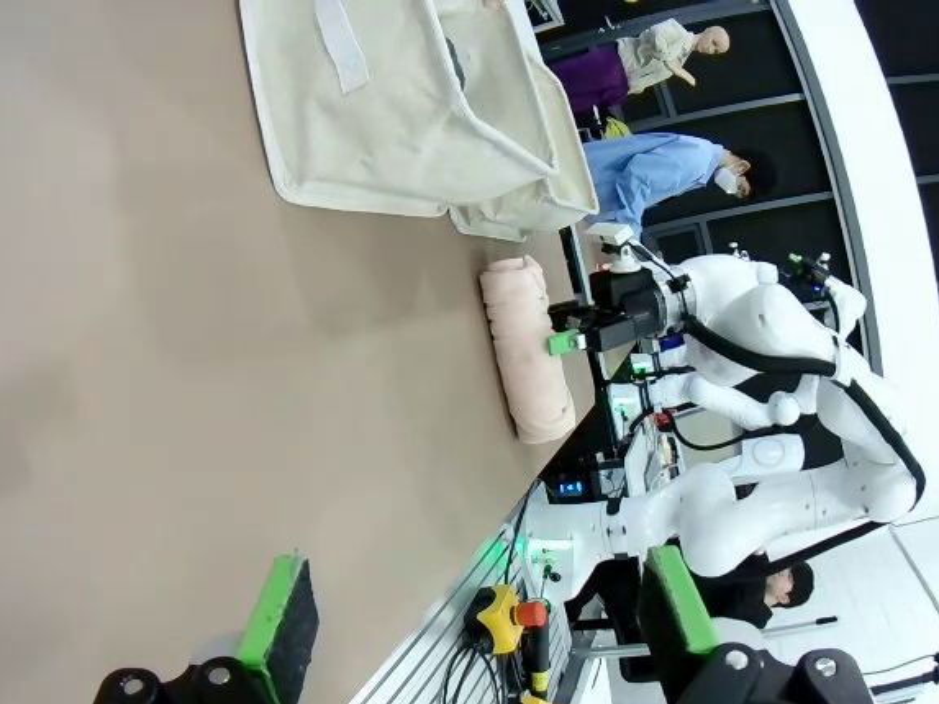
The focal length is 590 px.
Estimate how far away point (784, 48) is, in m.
3.320
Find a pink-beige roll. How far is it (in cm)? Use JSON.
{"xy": [528, 370], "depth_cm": 66.5}
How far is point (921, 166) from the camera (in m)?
2.964
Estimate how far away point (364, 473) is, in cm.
40.8
